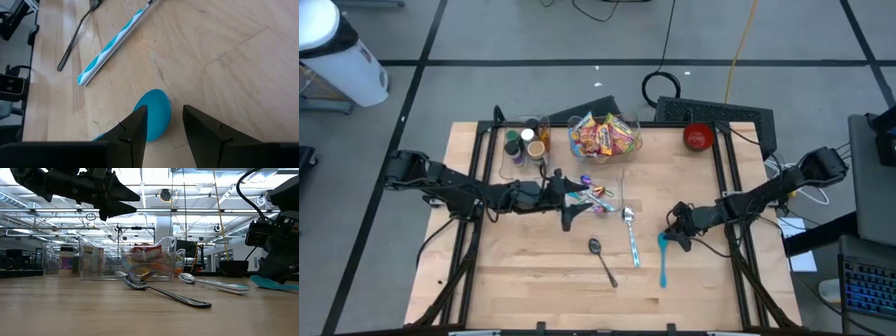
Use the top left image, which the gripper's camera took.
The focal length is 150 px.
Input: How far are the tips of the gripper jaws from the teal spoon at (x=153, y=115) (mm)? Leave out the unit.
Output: 11
